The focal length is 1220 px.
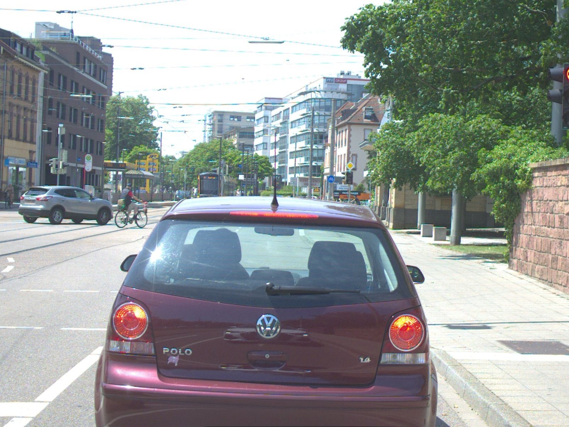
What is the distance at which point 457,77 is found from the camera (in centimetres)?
2983

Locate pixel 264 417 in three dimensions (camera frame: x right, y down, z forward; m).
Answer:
(-0.09, 0.91, 5.45)

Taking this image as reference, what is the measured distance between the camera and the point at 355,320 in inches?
212

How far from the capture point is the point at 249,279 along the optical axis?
256 inches

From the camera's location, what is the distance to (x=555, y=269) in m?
20.5

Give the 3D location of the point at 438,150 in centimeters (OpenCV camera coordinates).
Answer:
(535, -217, 4235)

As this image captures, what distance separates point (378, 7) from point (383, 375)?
2422 centimetres

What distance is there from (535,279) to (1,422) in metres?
14.6

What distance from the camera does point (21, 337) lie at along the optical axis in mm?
12012

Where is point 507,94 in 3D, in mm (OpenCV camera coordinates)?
(6133, -3262, 33457)

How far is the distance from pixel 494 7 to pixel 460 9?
139 cm

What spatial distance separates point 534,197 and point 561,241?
7.81 feet

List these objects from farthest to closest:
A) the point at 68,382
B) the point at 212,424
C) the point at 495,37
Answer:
the point at 495,37, the point at 68,382, the point at 212,424

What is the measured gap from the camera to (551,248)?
20.8 m

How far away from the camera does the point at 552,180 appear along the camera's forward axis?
20923mm

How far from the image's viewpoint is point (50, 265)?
2344 centimetres

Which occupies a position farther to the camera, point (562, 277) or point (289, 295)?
point (562, 277)

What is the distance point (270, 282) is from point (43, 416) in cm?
282

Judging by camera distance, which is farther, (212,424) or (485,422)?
(485,422)

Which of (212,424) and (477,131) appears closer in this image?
(212,424)

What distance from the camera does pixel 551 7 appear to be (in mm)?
25842

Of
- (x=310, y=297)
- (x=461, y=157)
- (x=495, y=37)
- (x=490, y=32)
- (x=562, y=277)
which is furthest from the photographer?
(x=461, y=157)

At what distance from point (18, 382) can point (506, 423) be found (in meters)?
3.73
